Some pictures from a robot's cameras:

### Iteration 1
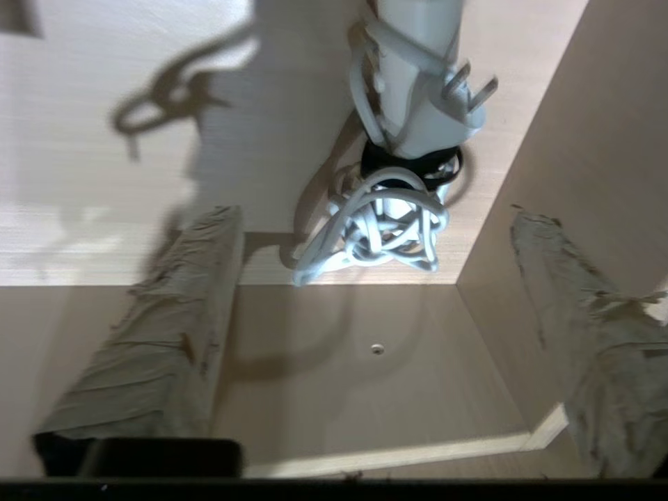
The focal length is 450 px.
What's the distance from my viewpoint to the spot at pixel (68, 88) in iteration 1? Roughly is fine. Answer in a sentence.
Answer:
Its depth is about 19 centimeters.
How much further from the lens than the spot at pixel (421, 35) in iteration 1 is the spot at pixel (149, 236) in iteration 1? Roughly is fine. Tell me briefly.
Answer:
Looks like 10 centimeters.

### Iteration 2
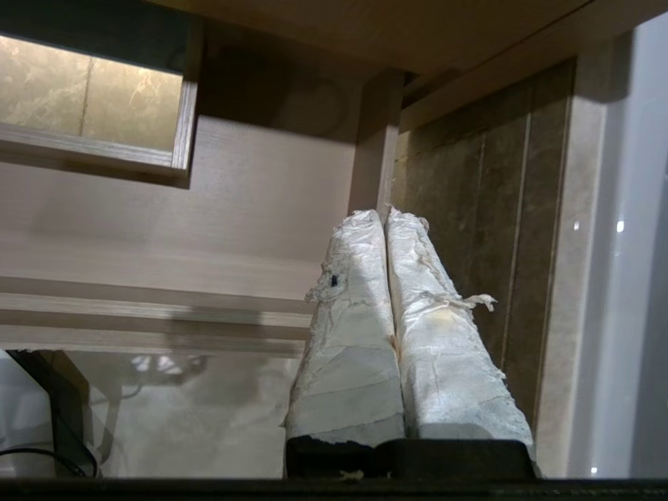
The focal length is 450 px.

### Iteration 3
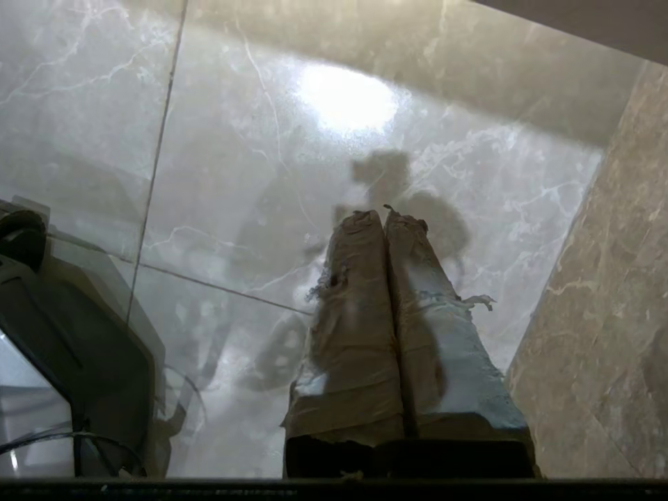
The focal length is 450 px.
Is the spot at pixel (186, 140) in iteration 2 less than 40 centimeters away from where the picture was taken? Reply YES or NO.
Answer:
NO
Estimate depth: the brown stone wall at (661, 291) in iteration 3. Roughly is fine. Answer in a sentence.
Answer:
Its depth is about 39 centimeters.
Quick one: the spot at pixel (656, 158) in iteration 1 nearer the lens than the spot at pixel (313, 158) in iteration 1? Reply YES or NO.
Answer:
YES
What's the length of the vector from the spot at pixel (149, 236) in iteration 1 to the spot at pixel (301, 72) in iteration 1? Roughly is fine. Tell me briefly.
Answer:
About 13 centimeters.
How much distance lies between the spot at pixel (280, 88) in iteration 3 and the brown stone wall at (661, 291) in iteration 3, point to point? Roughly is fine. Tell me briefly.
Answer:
Looks like 45 centimeters.
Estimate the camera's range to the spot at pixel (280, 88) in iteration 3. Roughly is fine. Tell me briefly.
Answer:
54 centimeters from the camera.
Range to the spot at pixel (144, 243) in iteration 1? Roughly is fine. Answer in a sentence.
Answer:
It's roughly 26 centimeters from the lens.
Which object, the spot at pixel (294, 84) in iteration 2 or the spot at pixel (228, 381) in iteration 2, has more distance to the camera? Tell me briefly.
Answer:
The spot at pixel (228, 381) in iteration 2.
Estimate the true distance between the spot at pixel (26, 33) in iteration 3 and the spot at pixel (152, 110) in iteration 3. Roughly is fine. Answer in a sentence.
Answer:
My estimate is 17 centimeters.
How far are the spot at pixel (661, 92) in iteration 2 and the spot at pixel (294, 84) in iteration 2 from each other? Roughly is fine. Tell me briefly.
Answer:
Roughly 46 centimeters.
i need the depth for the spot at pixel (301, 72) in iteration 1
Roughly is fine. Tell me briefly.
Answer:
20 centimeters.
